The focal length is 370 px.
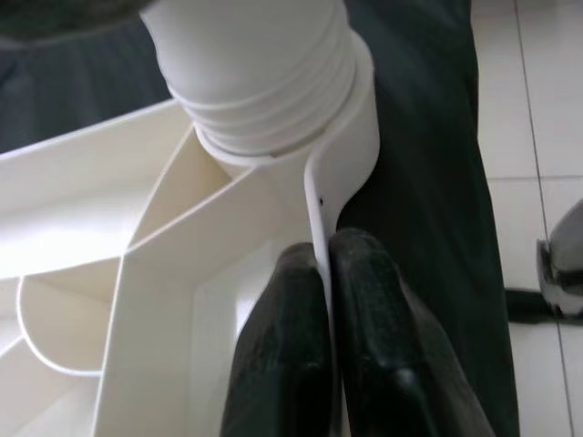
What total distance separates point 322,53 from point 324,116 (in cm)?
1.8

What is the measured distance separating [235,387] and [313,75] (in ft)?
0.24

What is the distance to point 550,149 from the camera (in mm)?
813

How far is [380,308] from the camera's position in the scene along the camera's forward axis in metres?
0.06

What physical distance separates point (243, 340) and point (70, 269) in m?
0.12

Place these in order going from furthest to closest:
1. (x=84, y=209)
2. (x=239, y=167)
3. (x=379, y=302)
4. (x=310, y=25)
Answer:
(x=84, y=209) → (x=239, y=167) → (x=310, y=25) → (x=379, y=302)

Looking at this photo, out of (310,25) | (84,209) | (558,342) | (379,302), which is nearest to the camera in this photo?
(379,302)

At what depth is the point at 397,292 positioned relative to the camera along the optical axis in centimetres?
6.3

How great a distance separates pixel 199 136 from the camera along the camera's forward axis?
0.12 metres

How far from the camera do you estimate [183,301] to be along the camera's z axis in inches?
5.71

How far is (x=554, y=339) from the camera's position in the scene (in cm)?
64.7

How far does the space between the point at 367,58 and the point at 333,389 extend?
0.280 feet

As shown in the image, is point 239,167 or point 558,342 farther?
point 558,342

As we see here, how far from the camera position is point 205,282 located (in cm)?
14.9

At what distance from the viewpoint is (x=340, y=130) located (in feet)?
0.34

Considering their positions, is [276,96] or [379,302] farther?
[276,96]

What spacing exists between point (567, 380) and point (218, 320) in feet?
2.40

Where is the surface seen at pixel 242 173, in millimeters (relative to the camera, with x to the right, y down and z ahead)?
(-19, -13, 119)

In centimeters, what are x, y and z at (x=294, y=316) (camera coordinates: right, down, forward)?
(-0.1, 1.7, 6.1)

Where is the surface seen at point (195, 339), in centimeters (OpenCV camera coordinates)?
(-4.1, 4.9, 14.3)

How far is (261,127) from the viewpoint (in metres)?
0.10

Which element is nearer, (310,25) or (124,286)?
(310,25)
